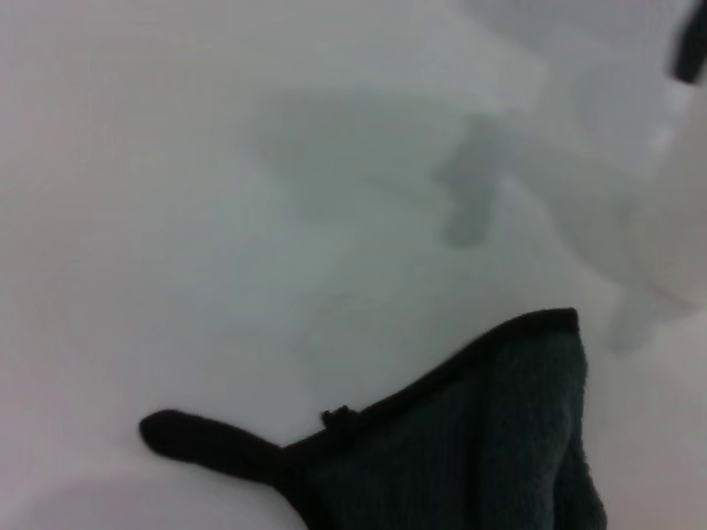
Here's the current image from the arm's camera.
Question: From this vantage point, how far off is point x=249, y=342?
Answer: I'd estimate 23.1 centimeters.

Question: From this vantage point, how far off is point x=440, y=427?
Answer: I'd estimate 21.8 centimeters.

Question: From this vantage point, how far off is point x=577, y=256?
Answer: I'd estimate 25.7 centimeters.

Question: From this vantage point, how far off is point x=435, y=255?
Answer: I'd estimate 25.3 centimeters.

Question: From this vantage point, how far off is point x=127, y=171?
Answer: I'd estimate 26.1 centimeters.

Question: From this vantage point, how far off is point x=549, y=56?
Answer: I'd estimate 30.8 centimeters.

